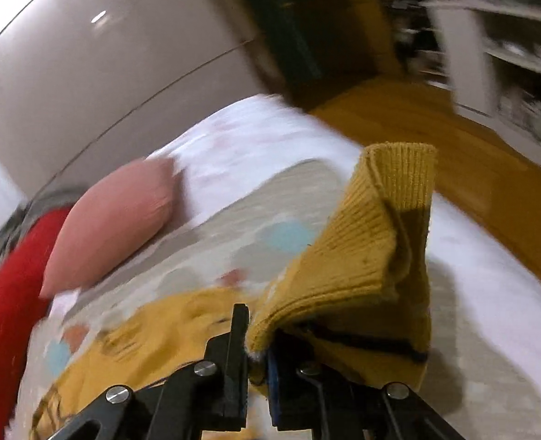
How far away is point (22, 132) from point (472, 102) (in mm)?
3066

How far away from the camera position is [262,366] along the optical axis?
82 millimetres

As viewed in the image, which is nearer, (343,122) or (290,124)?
(290,124)

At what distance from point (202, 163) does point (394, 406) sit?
2.527ft

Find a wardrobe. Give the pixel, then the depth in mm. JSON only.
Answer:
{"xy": [72, 59], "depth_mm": 1405}

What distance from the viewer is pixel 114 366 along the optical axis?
0.340 m

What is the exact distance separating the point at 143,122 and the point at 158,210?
1666 mm

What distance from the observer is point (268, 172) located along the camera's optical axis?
21.73 inches

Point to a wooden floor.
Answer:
(509, 178)

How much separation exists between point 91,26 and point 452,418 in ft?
7.762

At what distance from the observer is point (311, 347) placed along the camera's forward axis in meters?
0.088

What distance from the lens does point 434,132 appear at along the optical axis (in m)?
1.377

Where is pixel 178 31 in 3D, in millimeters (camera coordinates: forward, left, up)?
(1626, 629, 1347)

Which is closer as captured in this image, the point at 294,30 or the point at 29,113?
the point at 29,113

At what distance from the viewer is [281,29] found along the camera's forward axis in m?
2.559

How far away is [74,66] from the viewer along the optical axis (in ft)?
4.716

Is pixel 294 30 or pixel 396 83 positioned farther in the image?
pixel 294 30

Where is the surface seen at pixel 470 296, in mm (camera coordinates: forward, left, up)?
(214, -190, -68)

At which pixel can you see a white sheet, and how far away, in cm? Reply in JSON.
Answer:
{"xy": [486, 289], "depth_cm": 21.0}

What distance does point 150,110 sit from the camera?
6.055 feet
